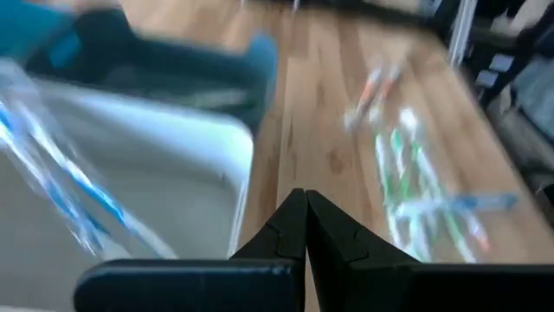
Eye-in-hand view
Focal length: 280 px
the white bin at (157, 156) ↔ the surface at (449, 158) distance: 34.9 cm
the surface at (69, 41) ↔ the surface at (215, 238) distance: 23.9 cm
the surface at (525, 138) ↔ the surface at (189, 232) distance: 239.3 cm
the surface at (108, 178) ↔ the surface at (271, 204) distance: 14.9 cm
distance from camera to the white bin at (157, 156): 24.5 cm
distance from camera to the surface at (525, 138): 186.9 cm
